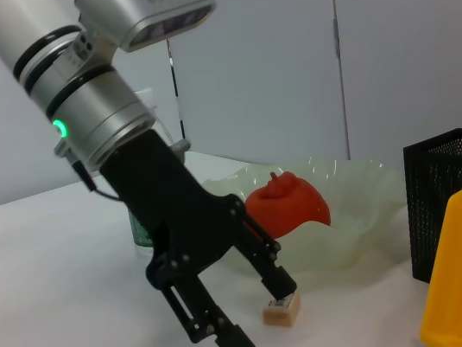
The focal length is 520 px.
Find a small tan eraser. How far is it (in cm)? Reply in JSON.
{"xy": [282, 311], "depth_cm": 39.2}
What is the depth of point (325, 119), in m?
0.69
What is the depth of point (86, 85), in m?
0.33
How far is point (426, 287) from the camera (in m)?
0.41
